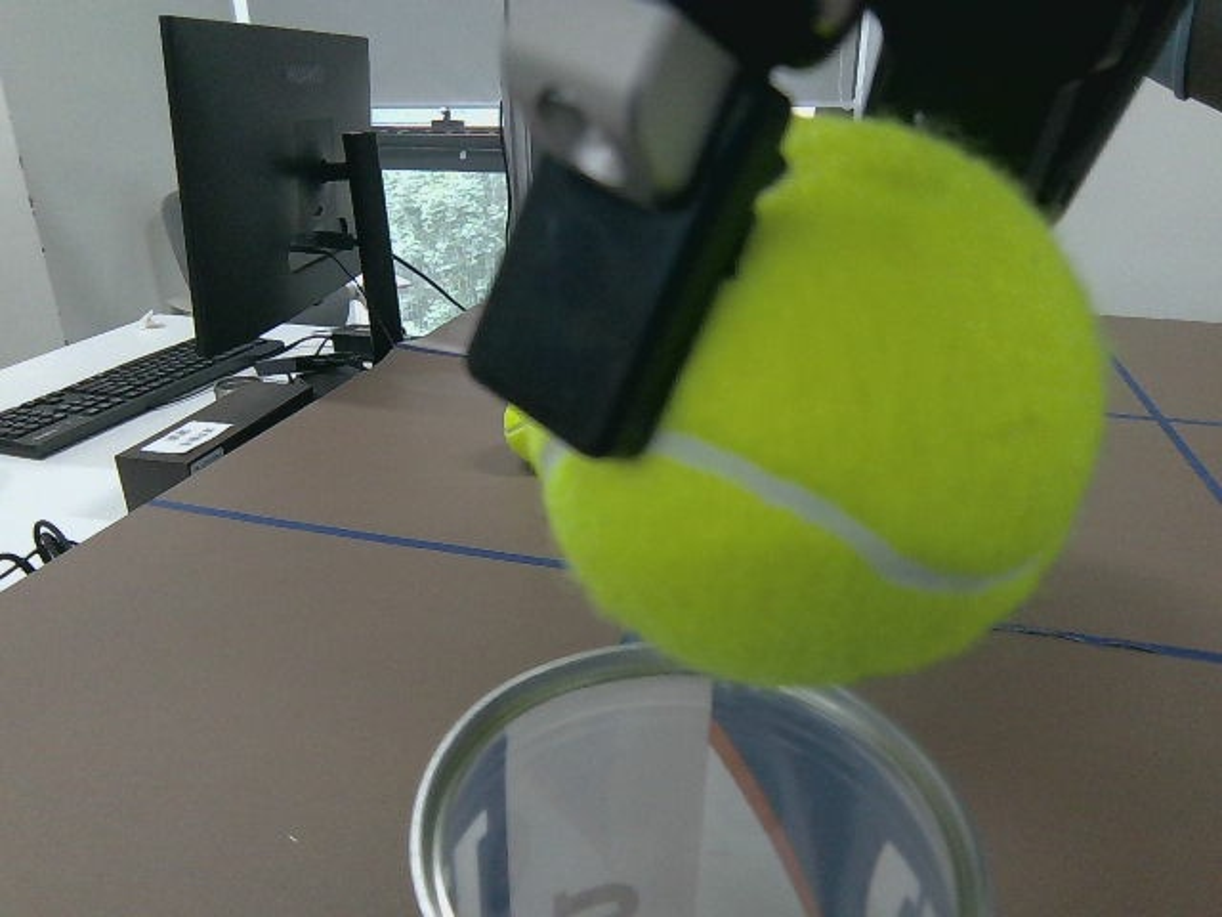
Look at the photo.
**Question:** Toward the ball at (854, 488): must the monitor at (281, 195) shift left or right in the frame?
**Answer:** right

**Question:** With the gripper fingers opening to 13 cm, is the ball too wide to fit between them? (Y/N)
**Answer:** N.

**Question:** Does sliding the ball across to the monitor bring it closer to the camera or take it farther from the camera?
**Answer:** farther

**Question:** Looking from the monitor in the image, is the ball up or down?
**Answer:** down

